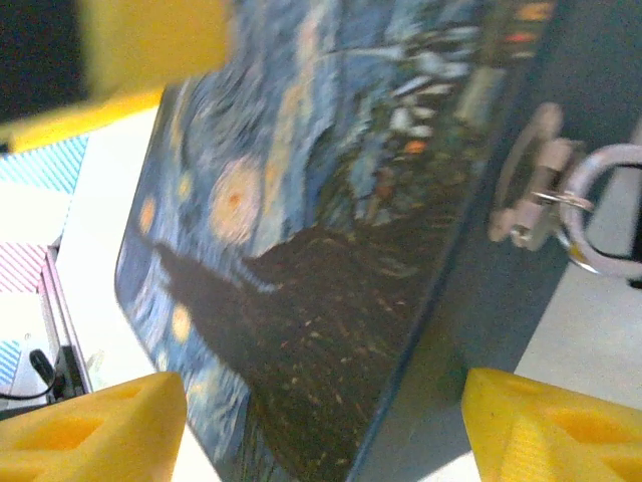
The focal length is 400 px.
* **distance camera to the padlock at (614,211) (mm):** 106
* **the pale hasp at (527,191) depth (from camera) (mm):** 70
* **distance camera to the tin at (301,201) (mm):** 84
* **nearest to cam (the spot at (18,213)|the spot at (240,320)):** spot at (240,320)
* **distance between the padlock at (614,211) and the pale hasp at (527,191) (mm):** 56
